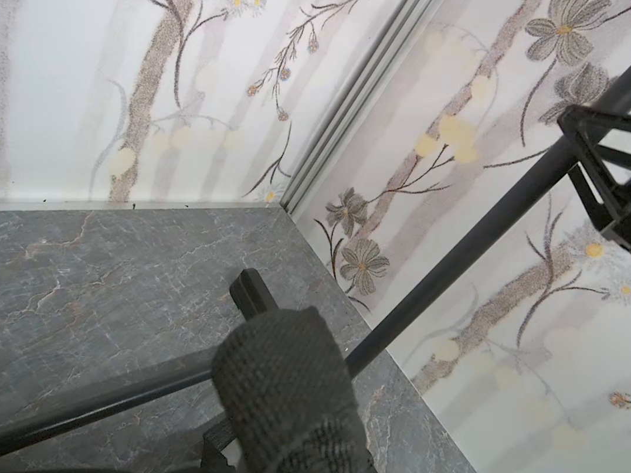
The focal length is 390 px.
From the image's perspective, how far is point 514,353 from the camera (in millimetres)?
641

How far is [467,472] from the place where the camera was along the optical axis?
61.0 cm

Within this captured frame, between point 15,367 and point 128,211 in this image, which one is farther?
point 128,211

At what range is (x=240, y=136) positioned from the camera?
647 millimetres

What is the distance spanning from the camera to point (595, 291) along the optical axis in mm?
577

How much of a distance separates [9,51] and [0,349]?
0.277 metres

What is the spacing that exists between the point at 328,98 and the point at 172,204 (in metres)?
0.336

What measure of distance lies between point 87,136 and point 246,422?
1.672 feet

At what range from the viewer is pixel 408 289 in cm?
72.9

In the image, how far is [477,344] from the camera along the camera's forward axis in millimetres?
671

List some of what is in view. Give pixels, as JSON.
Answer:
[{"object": "black strap", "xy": [288, 397]}]

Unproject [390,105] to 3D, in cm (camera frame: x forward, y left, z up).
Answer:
(71.7, -13.3, 22.4)

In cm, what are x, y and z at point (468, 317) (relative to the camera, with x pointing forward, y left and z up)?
(67.6, -24.7, -12.3)

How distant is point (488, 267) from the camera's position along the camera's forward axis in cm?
65.2

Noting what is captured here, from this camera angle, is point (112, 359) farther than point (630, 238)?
Yes

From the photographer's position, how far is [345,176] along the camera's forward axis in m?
0.784

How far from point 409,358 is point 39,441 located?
0.584m

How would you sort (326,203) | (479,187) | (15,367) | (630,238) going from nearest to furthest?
(630,238) < (15,367) < (479,187) < (326,203)
